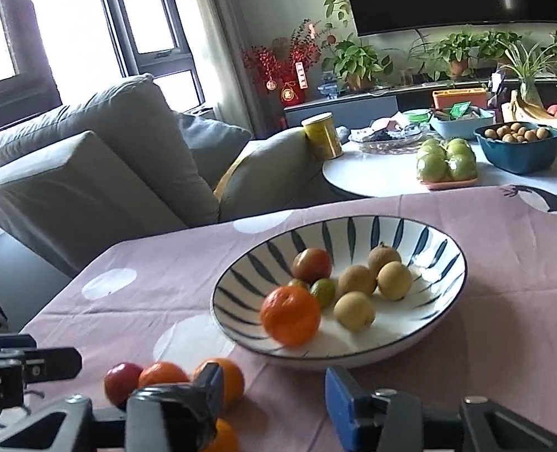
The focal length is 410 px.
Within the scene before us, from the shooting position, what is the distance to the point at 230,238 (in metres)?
0.447

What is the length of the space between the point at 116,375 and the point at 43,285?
3.582 feet

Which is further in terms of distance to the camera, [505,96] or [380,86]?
[380,86]

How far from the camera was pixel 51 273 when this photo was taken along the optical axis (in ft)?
3.805

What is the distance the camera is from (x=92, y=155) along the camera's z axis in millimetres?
609

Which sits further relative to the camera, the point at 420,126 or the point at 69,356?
the point at 420,126

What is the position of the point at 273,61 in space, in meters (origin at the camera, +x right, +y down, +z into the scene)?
(-0.027, -0.986, 2.333)

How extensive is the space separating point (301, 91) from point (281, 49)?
0.986 ft

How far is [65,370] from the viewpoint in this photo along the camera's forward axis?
0.636ft

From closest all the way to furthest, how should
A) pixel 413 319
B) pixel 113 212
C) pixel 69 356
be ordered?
pixel 69 356 → pixel 413 319 → pixel 113 212

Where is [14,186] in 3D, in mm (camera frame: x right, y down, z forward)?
(-504, -90, 676)

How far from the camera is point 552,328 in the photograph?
209mm

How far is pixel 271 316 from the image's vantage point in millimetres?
249

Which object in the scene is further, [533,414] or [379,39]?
[379,39]

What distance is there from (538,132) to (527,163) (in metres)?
0.107

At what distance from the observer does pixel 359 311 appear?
247 millimetres

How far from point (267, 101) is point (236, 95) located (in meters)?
0.235

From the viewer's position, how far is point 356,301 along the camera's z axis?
24.9 cm

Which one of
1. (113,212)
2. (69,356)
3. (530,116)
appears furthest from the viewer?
(530,116)

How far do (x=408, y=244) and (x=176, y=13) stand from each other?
2.392 m

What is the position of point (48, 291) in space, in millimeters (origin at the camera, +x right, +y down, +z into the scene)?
(-726, 189, 1143)

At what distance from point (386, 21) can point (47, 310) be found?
2.427m

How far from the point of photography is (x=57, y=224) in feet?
2.479
